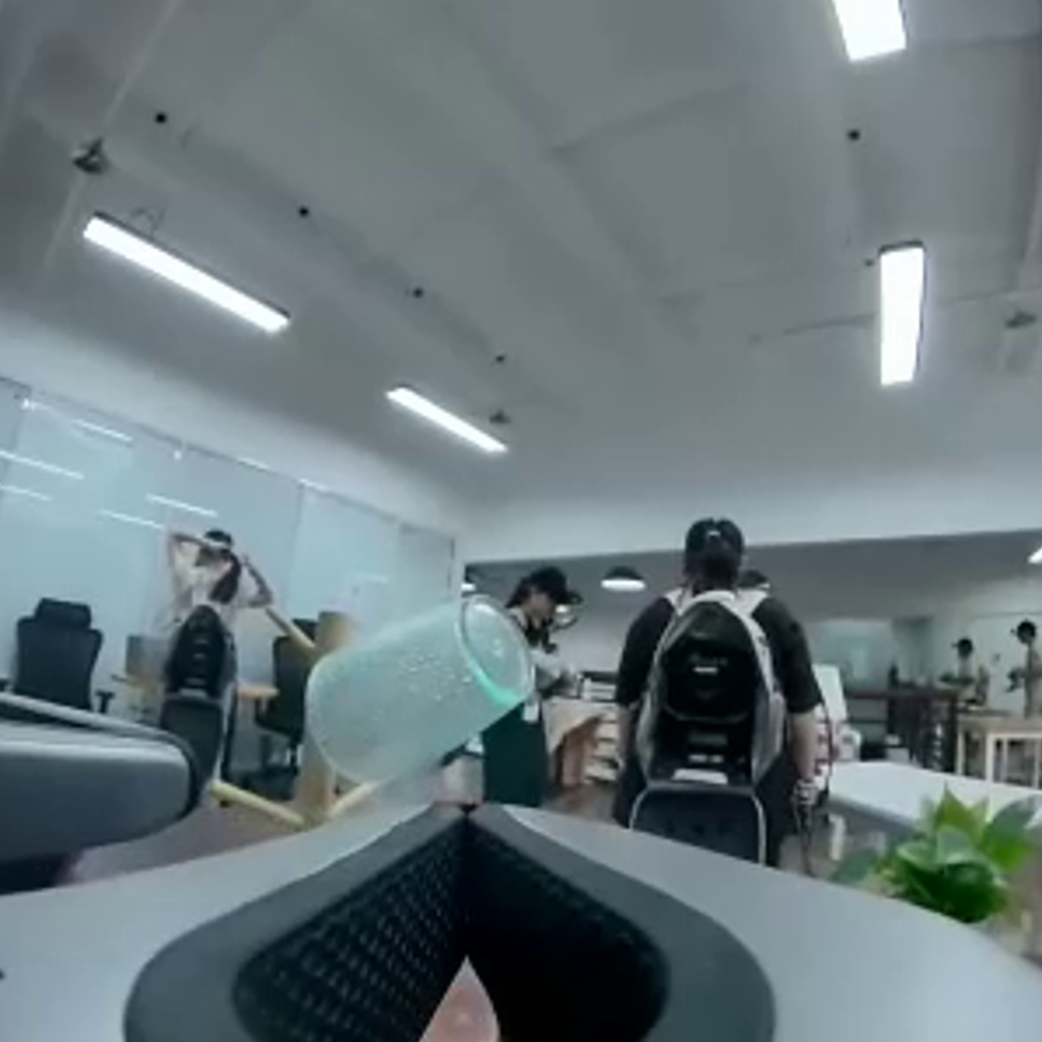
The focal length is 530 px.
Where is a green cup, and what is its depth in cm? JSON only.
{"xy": [410, 683], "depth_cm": 23.0}
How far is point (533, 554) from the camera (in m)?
5.263
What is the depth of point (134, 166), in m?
2.484
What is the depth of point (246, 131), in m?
2.373
